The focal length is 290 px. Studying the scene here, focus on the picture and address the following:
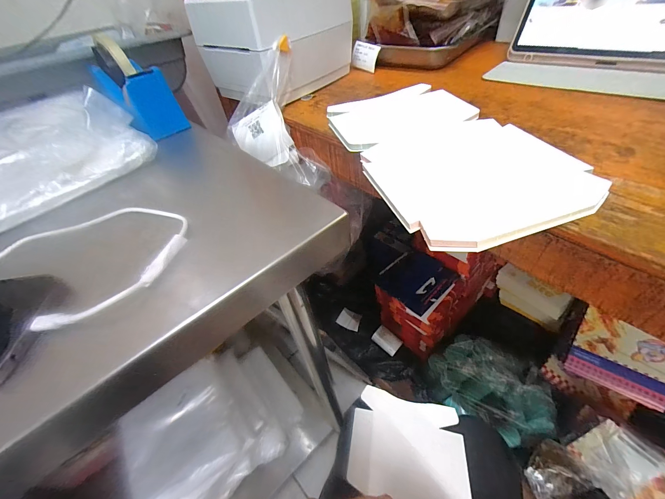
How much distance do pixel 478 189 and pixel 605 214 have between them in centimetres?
9.6

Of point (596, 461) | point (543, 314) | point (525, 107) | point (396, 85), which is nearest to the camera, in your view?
point (525, 107)

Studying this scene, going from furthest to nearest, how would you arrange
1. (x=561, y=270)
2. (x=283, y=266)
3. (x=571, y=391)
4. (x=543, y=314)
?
(x=543, y=314) → (x=571, y=391) → (x=561, y=270) → (x=283, y=266)

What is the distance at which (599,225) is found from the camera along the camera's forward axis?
22.4 centimetres

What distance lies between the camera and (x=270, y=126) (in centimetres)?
43.7

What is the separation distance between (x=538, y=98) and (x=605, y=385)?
2.214ft

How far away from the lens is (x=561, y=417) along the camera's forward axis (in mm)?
718

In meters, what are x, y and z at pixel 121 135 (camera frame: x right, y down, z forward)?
(-0.249, -0.135, 0.340)

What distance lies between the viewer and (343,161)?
15.87 inches

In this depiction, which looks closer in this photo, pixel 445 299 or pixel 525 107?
pixel 525 107

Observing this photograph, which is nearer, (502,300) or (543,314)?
(543,314)

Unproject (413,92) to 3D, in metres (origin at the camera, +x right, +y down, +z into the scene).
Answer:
(0.126, -0.244, 0.447)

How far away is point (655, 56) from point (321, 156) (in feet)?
1.608

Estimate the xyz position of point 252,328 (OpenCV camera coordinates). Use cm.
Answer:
(-24.5, 23.9, 87.8)

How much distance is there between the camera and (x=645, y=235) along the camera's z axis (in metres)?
0.214

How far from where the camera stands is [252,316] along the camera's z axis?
221 millimetres

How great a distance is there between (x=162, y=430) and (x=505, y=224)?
73.7 cm

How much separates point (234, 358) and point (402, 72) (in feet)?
2.566

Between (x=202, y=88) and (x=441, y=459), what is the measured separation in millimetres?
1030

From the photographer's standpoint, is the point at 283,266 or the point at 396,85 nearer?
the point at 283,266

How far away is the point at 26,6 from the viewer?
0.569m

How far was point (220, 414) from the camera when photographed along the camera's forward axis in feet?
2.025

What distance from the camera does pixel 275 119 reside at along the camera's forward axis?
0.435 m
